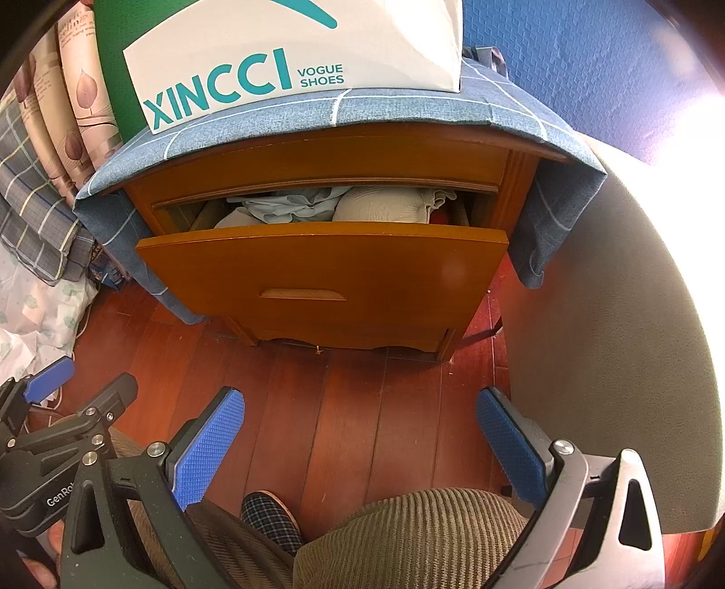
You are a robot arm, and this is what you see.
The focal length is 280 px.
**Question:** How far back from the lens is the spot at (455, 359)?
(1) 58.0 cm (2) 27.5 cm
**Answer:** (1) 58.0 cm

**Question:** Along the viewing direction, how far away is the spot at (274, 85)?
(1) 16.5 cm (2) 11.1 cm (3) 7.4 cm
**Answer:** (1) 16.5 cm

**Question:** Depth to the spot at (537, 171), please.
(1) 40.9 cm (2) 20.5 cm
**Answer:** (2) 20.5 cm

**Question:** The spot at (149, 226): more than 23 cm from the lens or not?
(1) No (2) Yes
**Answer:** (2) Yes

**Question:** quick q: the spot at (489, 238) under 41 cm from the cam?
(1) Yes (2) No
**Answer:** (1) Yes

